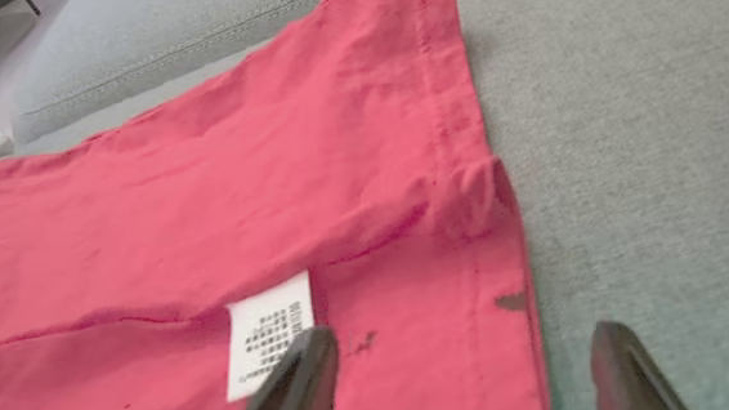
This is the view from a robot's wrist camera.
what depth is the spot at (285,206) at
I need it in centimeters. 21.0 cm
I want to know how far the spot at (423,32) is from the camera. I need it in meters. 0.247 m
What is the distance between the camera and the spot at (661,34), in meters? 0.210 m
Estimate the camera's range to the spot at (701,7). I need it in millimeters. 214 mm
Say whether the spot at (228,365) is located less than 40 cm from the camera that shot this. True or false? true
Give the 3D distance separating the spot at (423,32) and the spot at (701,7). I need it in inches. 4.0 in
